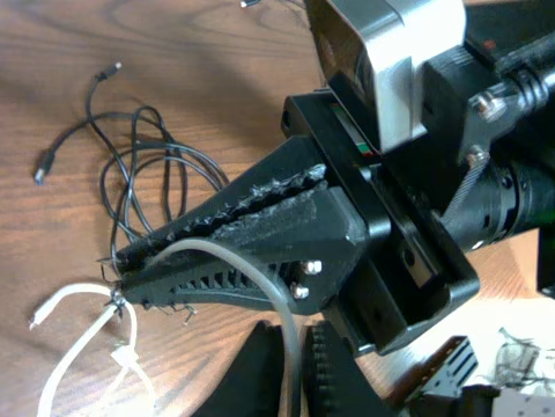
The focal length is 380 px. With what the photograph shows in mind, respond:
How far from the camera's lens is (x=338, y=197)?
4.89 inches

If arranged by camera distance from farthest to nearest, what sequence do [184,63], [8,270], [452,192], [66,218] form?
[184,63], [66,218], [8,270], [452,192]

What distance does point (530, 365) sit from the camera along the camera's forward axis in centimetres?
82.0

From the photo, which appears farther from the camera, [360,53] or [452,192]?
[452,192]

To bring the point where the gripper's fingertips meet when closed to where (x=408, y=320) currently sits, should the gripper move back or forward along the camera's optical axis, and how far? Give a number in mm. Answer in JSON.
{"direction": "forward", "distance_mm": 29}

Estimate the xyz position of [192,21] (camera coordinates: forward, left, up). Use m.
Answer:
(0.544, 0.122, 0.268)

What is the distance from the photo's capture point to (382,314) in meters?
0.134

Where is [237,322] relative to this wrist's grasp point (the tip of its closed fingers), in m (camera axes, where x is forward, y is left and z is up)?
(0.370, 0.052, -0.106)

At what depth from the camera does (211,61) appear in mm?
545

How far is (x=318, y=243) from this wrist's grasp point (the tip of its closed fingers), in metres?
0.034

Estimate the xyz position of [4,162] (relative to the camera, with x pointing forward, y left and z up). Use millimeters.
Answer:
(372, 263, 44)

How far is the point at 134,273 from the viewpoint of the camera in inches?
5.17

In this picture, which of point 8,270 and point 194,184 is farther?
point 194,184

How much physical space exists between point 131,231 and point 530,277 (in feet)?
3.209

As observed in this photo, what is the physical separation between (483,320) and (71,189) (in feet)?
2.603

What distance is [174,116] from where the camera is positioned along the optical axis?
48.8 centimetres

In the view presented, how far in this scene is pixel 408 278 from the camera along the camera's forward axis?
12.7cm

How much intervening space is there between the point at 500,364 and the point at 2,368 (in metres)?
0.846

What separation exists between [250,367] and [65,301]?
36.6cm

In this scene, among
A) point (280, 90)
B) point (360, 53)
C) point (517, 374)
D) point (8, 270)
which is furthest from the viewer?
point (517, 374)

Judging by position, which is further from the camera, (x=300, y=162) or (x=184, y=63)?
(x=184, y=63)

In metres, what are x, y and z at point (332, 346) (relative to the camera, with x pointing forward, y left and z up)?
(0.078, -0.011, -0.029)

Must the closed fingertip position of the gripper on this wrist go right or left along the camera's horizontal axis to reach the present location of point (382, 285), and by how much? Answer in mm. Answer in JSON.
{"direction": "right", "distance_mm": 33}

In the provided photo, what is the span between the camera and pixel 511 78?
0.328 ft

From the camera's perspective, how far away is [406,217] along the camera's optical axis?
0.127m

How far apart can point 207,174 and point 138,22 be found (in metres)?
0.217

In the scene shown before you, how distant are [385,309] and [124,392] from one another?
1.130ft
